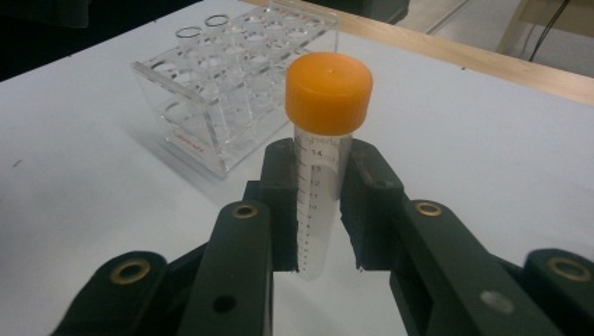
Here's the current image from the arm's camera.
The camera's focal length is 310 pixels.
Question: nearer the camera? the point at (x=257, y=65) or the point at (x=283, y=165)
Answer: The point at (x=283, y=165)

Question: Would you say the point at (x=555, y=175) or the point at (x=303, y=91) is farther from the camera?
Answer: The point at (x=555, y=175)

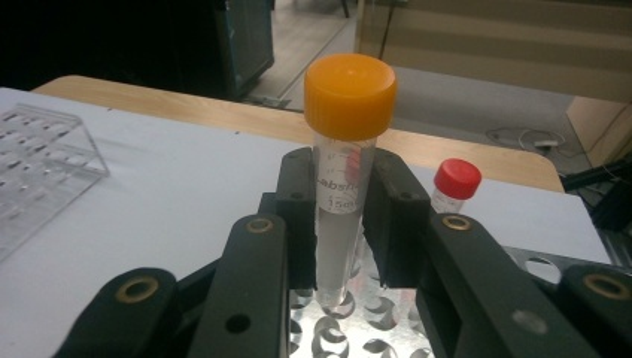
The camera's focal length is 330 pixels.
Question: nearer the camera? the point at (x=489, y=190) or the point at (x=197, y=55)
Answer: The point at (x=489, y=190)

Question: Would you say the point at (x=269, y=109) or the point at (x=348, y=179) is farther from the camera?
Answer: The point at (x=269, y=109)

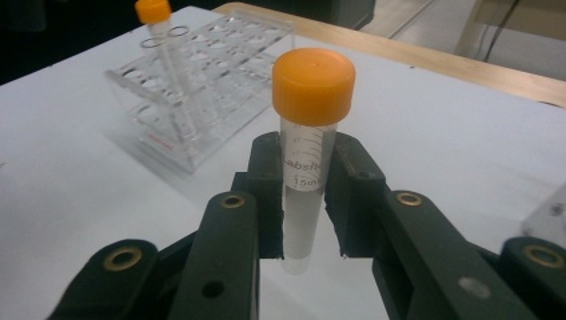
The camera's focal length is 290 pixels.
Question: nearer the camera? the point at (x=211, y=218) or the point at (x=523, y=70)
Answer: The point at (x=211, y=218)

